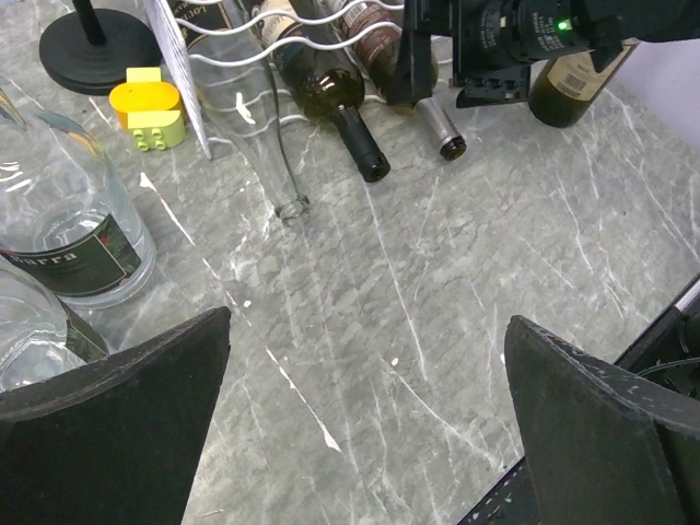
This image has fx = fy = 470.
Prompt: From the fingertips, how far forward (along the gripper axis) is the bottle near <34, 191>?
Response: 131 mm

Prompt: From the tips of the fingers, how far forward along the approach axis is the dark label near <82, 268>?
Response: 124 mm

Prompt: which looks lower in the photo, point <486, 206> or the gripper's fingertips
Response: the gripper's fingertips

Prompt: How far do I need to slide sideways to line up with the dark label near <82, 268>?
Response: left: 209 mm

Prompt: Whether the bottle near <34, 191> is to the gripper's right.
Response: no

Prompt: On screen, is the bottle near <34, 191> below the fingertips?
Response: no

